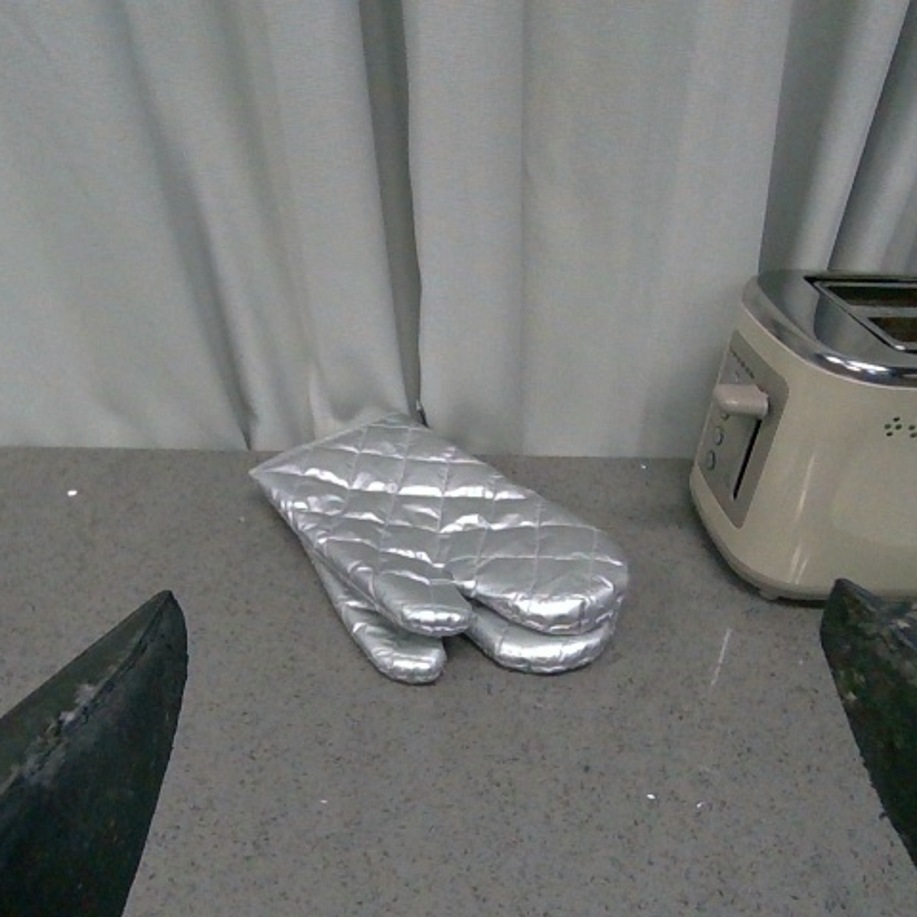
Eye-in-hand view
Measured from the fingertips, the toaster at 868,453 is 43 cm away.
